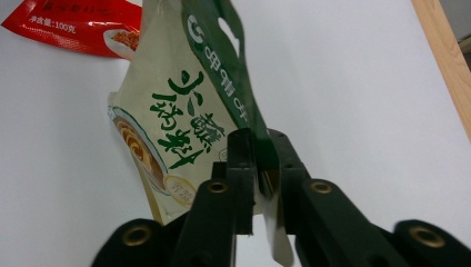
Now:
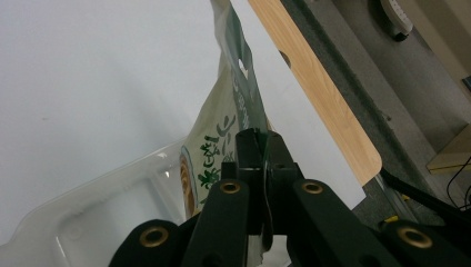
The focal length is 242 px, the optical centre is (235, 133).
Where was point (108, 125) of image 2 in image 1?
out of view
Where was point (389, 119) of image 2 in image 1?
out of view
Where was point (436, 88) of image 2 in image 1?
out of view
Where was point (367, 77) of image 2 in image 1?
out of view
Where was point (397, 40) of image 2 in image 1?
out of view
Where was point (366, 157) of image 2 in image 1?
out of view
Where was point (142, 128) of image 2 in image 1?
out of view
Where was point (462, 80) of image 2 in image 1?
out of view
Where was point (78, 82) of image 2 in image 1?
out of view
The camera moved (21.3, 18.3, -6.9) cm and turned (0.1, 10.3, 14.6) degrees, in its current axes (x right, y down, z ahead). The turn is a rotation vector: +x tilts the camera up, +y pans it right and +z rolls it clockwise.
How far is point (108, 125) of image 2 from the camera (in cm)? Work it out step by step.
Match in image 1: out of view, so can't triangulate
Estimated depth ≈ 27.7 cm
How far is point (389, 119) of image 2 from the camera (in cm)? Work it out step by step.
Match in image 1: out of view, so can't triangulate
Estimated depth ≈ 131.9 cm
